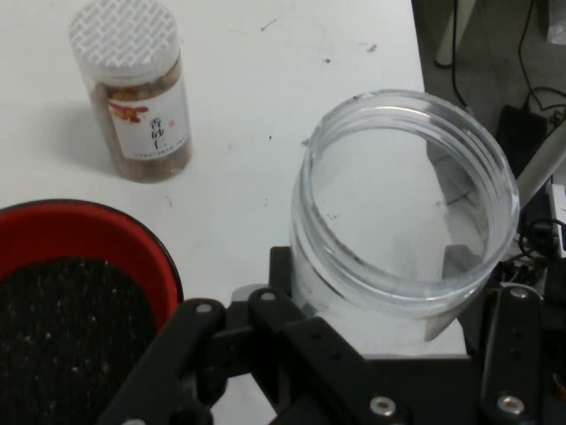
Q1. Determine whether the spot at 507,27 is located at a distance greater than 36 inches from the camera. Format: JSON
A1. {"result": true}

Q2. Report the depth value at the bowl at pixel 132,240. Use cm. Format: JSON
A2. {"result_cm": 32.0}

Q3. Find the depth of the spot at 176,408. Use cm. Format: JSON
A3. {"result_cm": 9.9}

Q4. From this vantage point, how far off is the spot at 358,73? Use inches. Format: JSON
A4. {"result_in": 19.2}

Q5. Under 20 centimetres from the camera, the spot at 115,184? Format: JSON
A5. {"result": false}

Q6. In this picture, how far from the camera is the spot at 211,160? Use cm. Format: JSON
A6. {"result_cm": 42.4}

